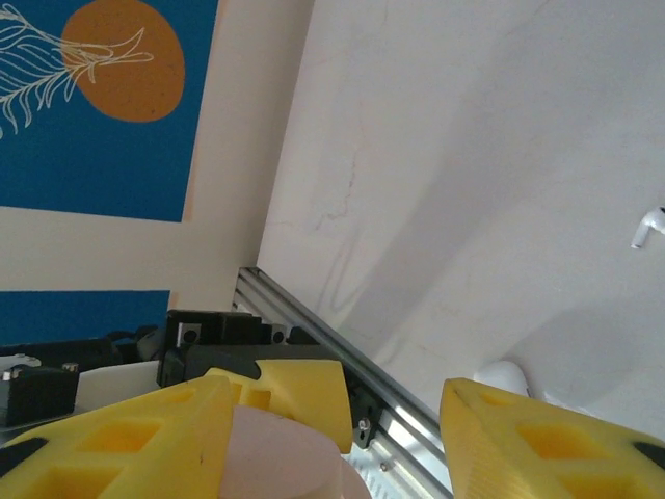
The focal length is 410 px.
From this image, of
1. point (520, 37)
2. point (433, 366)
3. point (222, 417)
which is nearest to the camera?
point (222, 417)

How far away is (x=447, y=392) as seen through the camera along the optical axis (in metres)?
0.09

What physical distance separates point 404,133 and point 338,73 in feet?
0.57

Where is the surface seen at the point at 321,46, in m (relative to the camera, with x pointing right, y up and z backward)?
(-0.013, 0.308, -0.616)

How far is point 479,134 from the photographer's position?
0.40 meters

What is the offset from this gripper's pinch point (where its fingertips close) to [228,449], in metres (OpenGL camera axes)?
(-0.027, -0.016, -0.007)

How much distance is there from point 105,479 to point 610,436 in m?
0.08

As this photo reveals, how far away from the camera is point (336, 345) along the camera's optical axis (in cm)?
55.0

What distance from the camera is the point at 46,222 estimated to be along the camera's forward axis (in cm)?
57.7

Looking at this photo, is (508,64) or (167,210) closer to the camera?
(508,64)

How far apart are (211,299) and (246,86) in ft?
1.27

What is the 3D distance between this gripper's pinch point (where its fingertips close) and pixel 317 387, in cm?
4.6

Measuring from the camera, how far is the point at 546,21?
1.154ft

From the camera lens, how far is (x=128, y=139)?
1.973 ft

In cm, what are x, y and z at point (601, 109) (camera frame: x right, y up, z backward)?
(21.0, 10.9, -31.4)

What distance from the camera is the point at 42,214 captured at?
1.874ft

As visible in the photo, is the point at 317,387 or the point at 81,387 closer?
the point at 317,387

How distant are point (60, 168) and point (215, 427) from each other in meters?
0.62

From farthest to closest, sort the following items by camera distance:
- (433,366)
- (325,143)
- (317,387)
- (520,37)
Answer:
(325,143) → (433,366) → (520,37) → (317,387)

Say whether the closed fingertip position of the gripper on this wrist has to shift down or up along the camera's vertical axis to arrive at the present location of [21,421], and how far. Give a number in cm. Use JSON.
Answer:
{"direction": "down", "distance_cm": 2.5}

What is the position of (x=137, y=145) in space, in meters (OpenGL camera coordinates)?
(-0.290, 0.157, -0.611)

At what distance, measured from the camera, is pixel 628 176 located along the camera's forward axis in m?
0.30

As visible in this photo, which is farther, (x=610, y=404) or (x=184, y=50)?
(x=184, y=50)

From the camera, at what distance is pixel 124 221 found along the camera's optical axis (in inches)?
24.98

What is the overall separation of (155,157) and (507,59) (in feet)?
1.66

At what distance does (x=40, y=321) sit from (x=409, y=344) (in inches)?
21.87

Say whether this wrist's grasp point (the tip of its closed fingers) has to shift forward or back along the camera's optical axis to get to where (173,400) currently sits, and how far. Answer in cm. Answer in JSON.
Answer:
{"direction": "back", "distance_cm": 1.7}
